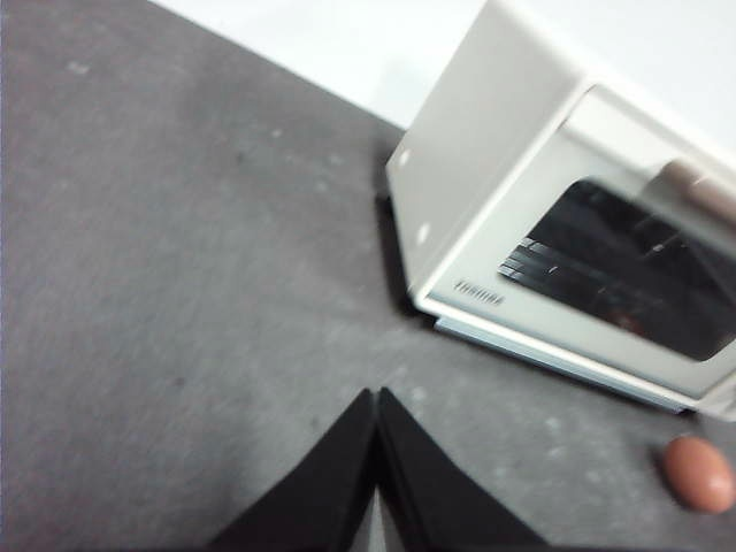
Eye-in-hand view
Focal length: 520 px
Question: Which one's further back, the egg near 699,474 or the oven near 541,231?
(A) the oven
(B) the egg
Answer: (B) the egg

Question: Okay, the spot at 334,168 versus the spot at 512,153: which one's closer to the camera?
(A) the spot at 512,153
(B) the spot at 334,168
Answer: (A) the spot at 512,153

Question: What depth does the camera see the spot at 79,311 at?
(A) 0.120 meters
(B) 0.178 meters
(C) 0.386 meters
(D) 0.262 meters
Answer: (D) 0.262 meters

Question: Depth check: which is nearer the camera, the spot at 107,308 or the spot at 136,148?
(A) the spot at 107,308
(B) the spot at 136,148
Answer: (A) the spot at 107,308

Question: How far from the camera would you say the spot at 312,507 is?
(A) 0.047 meters
(B) 0.075 meters
Answer: (B) 0.075 meters

